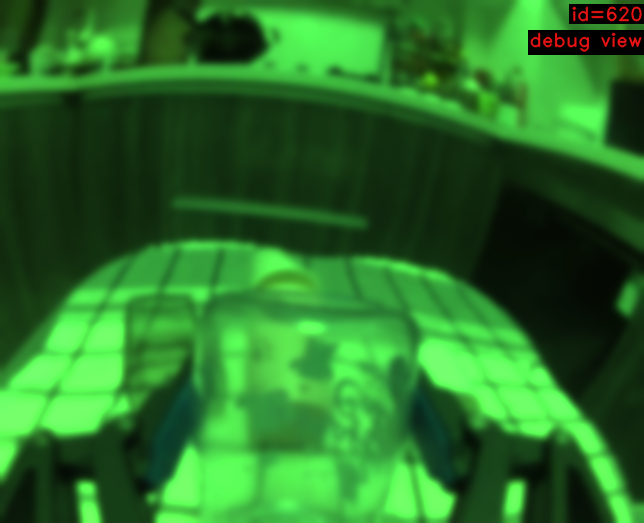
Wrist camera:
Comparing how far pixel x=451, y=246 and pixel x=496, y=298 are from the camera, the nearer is pixel x=496, y=298.
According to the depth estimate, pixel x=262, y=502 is 6.5 centimeters from the camera.
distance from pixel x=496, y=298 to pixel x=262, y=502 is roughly 97.0 centimeters
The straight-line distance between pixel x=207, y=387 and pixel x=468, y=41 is 159.6 centimeters.
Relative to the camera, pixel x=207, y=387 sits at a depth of 7.4 centimeters.
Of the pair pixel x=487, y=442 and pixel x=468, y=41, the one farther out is pixel x=468, y=41.
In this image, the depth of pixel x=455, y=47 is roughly 100.6 centimeters.
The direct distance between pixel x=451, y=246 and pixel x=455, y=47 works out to 83.8 centimeters.
